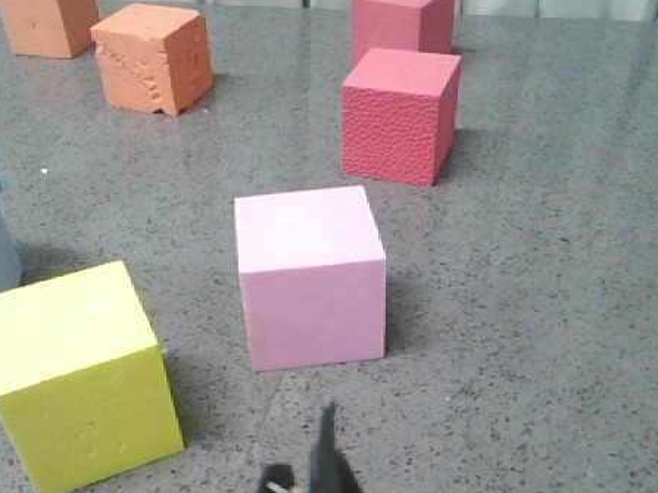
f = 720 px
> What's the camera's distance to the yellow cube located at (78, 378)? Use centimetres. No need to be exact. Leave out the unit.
26
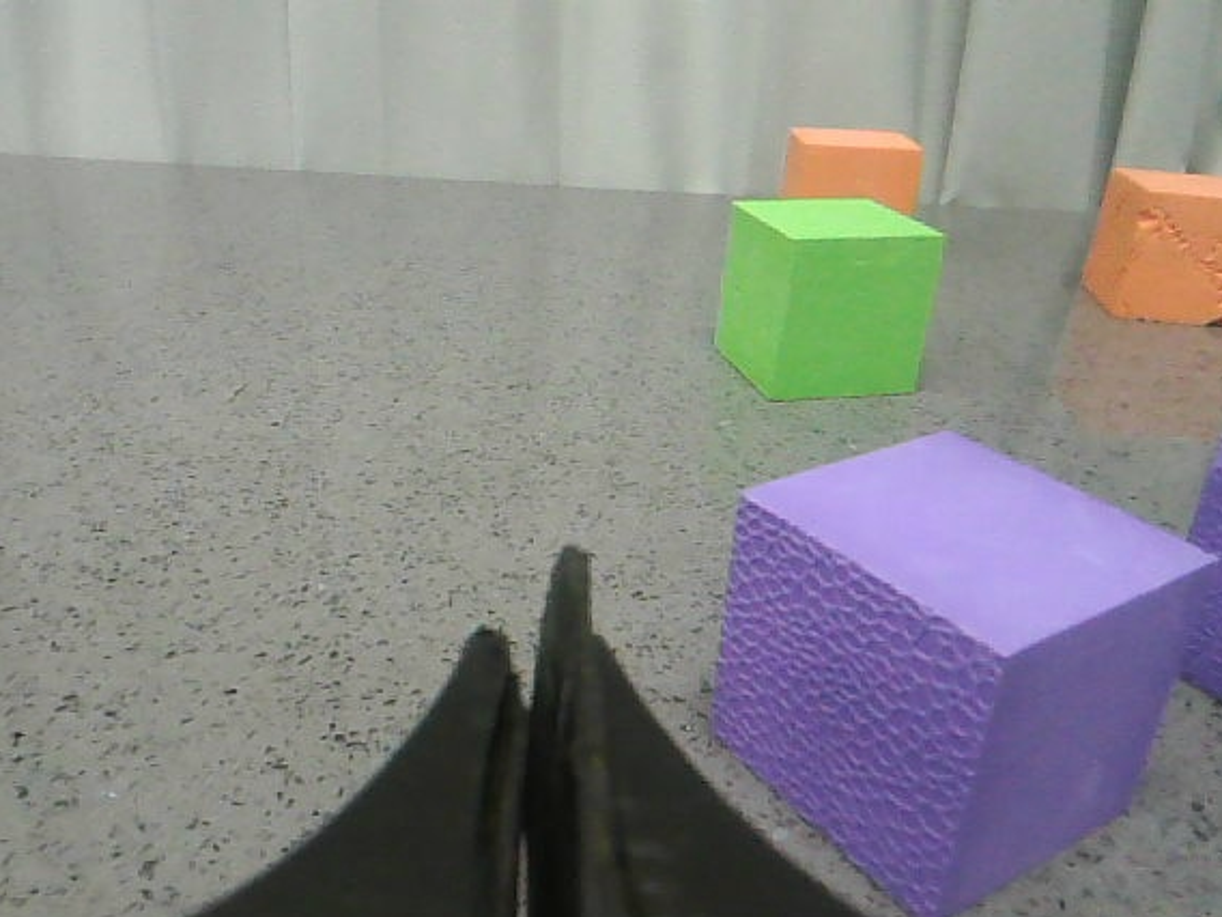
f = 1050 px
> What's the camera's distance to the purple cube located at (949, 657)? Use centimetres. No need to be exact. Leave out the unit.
17
